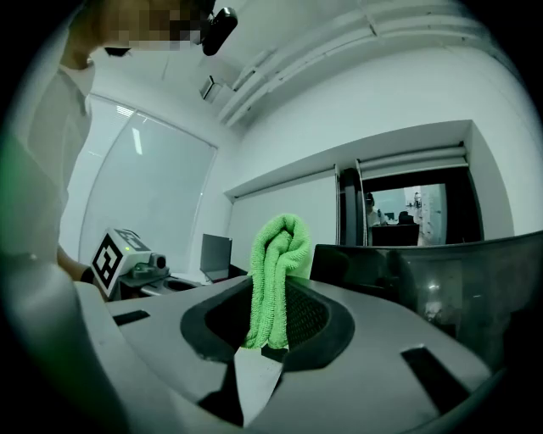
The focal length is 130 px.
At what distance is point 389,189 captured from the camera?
63.6 cm

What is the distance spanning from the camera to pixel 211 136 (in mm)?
1482

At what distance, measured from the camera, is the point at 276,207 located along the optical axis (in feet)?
3.51

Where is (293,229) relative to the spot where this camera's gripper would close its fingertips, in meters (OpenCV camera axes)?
(0.025, -0.041, 0.001)

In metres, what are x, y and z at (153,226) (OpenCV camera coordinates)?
(-1.177, 0.121, 1.003)

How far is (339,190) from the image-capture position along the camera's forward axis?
0.77 m

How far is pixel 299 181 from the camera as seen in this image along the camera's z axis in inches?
38.12

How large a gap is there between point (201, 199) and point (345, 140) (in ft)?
4.83

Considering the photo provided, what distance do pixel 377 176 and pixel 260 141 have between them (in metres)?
1.19

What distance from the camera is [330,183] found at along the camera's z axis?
2.568 feet

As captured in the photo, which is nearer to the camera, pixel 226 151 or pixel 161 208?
pixel 161 208

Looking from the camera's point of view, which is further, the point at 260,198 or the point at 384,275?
the point at 260,198

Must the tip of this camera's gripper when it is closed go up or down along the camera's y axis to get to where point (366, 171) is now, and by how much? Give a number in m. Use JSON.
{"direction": "up", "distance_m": 0.318}

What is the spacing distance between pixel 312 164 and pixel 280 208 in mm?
417

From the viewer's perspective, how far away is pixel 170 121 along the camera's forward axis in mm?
1067

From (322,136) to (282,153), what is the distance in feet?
1.14

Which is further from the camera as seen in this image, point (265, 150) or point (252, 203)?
point (252, 203)

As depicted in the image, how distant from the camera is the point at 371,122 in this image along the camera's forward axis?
504mm

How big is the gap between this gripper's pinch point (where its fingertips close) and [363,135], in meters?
0.80

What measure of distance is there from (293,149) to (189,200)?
120.8cm

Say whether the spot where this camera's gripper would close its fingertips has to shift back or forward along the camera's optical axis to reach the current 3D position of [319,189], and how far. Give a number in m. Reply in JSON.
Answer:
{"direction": "forward", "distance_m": 0.724}

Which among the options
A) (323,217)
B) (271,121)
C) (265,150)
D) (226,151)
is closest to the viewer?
(323,217)

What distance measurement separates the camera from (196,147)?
1.35 m

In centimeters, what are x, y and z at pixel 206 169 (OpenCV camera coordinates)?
(-81.4, -55.7, 145.4)

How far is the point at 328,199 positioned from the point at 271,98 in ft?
6.14

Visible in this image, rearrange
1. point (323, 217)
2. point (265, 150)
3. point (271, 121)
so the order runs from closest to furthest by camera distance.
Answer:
point (323, 217)
point (265, 150)
point (271, 121)

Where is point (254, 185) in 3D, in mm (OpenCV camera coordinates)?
(-170, -294, 1259)
